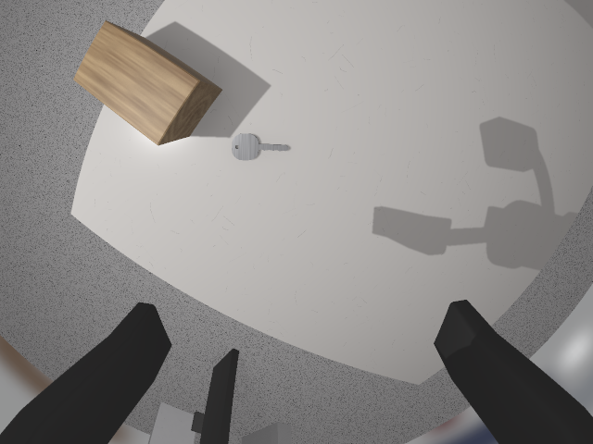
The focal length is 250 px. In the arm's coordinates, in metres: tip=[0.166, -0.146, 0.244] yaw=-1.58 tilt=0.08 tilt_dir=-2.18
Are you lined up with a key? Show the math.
Key: at (251, 146)
Spot straight below the gripper: (288, 185)
Error right in the image ≈ -0.035 m
Error up in the image ≈ 0.042 m
Image right, in the arm's axes = (cos(yaw), sin(yaw)) = (cos(-1.58), sin(-1.58)) = (-0.009, -1.000)
Image up, in the arm's axes = (-sin(yaw), cos(yaw)) = (1.000, -0.009)
Move = error right · image right + error up · image up = -0.035 · (-0.009, -1.000) + 0.042 · (1.000, -0.009) = (0.042, 0.035) m
Target = tip + move = (0.166, -0.146) + (0.042, 0.035) = (0.208, -0.111) m
Length of the move = √(0.042² + 0.035²) = 0.055 m
Lined up (within 0.02 m)? 0.055 ≥ 0.02, so no
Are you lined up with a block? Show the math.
Block: at (145, 84)
Spot straight below the gripper: (288, 185)
Error right in the image ≈ -0.105 m
Error up in the image ≈ 0.106 m
Image right, in the arm's axes = (cos(yaw), sin(yaw)) = (cos(-1.58), sin(-1.58)) = (-0.009, -1.000)
Image up, in the arm's axes = (-sin(yaw), cos(yaw)) = (1.000, -0.009)
Move = error right · image right + error up · image up = -0.105 · (-0.009, -1.000) + 0.106 · (1.000, -0.009) = (0.107, 0.104) m
Target = tip + move = (0.166, -0.146) + (0.107, 0.104) = (0.273, -0.042) m
Length of the move = √(0.107² + 0.104²) = 0.149 m
Lined up (within 0.02 m)? 0.149 ≥ 0.02, so no
